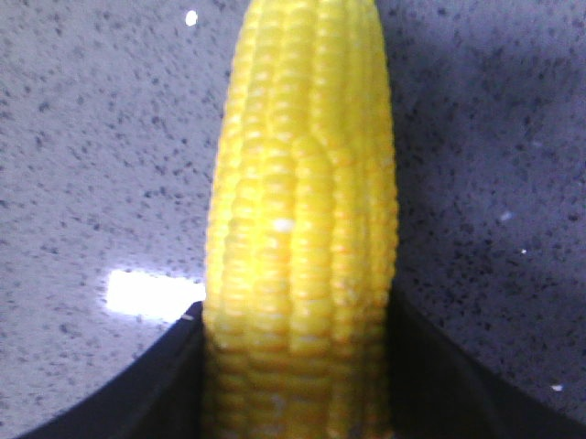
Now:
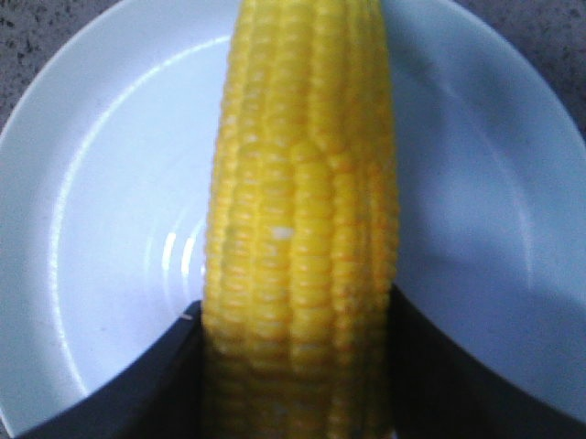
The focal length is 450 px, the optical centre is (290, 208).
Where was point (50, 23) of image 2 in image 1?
out of view
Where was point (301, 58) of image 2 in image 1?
moved
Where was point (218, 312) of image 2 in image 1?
moved
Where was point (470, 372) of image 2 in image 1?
on the gripper
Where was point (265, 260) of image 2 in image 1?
moved
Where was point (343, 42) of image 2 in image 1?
moved
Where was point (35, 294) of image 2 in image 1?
out of view
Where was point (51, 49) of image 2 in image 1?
out of view
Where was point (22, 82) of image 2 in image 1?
out of view
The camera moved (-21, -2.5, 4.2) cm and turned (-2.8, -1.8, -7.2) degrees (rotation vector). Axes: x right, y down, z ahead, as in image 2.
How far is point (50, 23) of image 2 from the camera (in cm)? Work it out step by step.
Match in image 1: out of view, so can't triangulate
Depth by eye ≈ 15.7 cm
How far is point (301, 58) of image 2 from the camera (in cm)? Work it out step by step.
Match in image 1: it moved, so can't triangulate
Depth by eye ≈ 10.1 cm
